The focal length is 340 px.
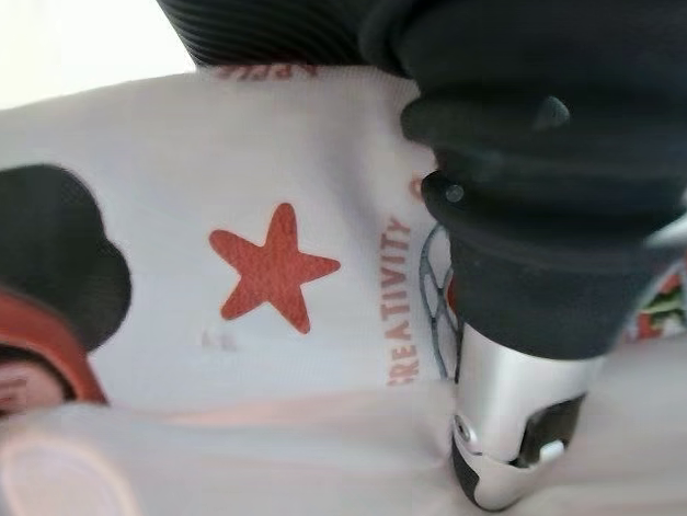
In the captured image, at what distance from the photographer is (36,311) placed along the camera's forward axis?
0.18m

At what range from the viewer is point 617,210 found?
11.4cm

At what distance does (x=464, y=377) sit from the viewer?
0.544 ft

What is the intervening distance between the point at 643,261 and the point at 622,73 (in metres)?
0.06

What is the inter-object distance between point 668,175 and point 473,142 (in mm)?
58

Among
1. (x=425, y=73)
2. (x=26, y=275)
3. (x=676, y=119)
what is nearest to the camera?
(x=676, y=119)

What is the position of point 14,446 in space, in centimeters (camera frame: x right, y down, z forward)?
(-15.9, 9.2, 16.6)

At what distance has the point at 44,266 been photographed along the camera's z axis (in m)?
0.18

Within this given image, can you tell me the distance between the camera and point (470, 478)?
0.17m

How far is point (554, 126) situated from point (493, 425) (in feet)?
0.43

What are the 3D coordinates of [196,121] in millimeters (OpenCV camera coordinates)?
(-70, -65, 172)

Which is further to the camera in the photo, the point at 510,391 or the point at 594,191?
the point at 510,391

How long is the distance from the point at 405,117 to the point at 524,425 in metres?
0.15

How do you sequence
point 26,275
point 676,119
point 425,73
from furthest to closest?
1. point 26,275
2. point 425,73
3. point 676,119

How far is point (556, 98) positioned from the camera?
0.11m

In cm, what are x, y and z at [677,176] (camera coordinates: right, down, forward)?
(10.1, -2.4, 10.4)

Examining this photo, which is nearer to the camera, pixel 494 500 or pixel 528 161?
pixel 528 161

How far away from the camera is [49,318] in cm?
18.1

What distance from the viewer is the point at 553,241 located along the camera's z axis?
0.379 feet

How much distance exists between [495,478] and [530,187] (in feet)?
0.47

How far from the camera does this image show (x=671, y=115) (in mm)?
99

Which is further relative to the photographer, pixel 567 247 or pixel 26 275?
pixel 26 275

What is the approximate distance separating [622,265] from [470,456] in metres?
0.12
